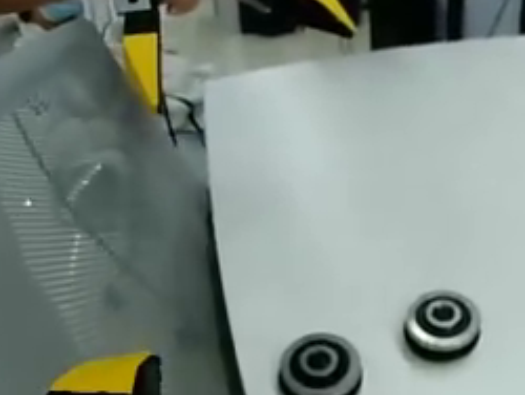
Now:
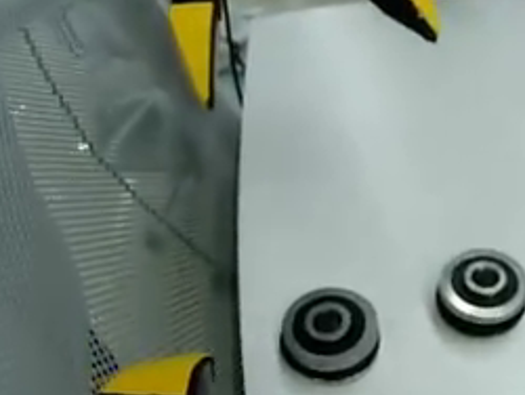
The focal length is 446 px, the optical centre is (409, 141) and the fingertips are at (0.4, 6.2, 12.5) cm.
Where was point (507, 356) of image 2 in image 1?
[467, 379]
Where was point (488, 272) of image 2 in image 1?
[445, 308]
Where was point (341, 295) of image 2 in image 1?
[328, 338]
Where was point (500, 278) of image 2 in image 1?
[456, 313]
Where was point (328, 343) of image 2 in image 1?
[320, 378]
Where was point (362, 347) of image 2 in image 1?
[348, 380]
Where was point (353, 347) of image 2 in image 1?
[341, 380]
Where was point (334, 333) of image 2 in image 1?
[325, 369]
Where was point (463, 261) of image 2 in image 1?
[423, 301]
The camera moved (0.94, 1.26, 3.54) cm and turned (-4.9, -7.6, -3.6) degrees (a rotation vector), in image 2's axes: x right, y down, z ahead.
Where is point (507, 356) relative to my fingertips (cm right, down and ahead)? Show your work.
Same point in image 1: (467, 379)
Lens distortion: too large to triangulate
Depth by eye ~ 17.8 cm
Right of the camera ~ 4.3 cm
Down from the camera ~ 9.5 cm
From the fingertips = (right, down, depth) - fingertips = (4.3, 9.5, 17.8) - (0.4, 6.2, 12.5) = (3.9, 3.3, 5.3) cm
Between the fingers? no
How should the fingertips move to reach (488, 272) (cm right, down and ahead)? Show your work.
Same point in image 1: (445, 308)
Lens distortion: small
Corrected for the turn = (445, 308) rotated by (4.9, 7.6, 3.6) degrees = (494, 272)
Shift in x = 494 - 488 = 6 px, too small to triangulate
Depth by eye ~ 19.8 cm
Right of the camera ~ 3.7 cm
Down from the camera ~ 6.1 cm
From the fingertips = (right, down, depth) - fingertips = (3.7, 6.1, 19.8) - (0.4, 6.2, 12.5) = (3.3, -0.1, 7.3) cm
Between the fingers? no
